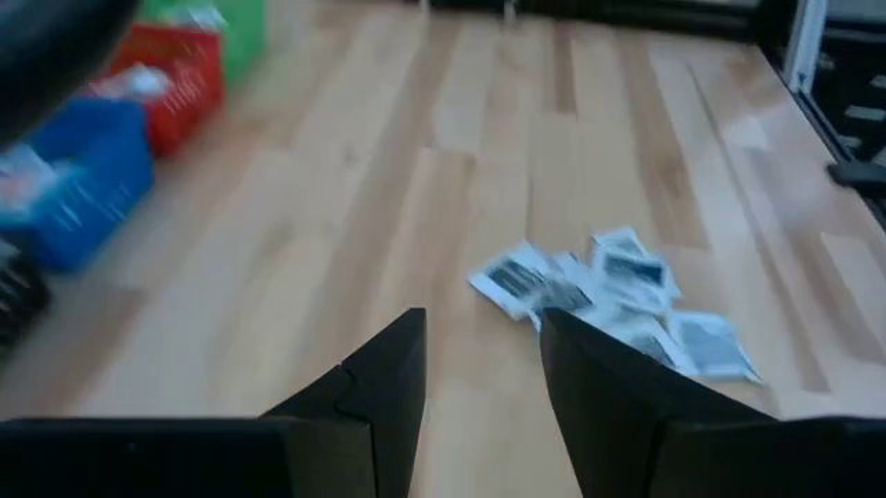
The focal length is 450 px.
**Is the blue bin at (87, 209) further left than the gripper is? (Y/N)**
Y

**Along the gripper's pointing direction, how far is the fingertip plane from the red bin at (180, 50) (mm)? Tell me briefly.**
The red bin at (180, 50): 320 millimeters.

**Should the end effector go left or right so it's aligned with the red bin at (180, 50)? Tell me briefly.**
Confirmed: left.

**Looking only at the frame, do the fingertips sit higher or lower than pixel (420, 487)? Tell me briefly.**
In the frame, the fingertips appear higher than pixel (420, 487).

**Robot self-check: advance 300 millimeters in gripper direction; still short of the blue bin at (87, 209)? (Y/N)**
N

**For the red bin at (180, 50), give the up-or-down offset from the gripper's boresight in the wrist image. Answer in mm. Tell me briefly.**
A correction of 89 millimeters up.

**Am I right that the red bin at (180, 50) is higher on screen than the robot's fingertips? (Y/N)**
Y.

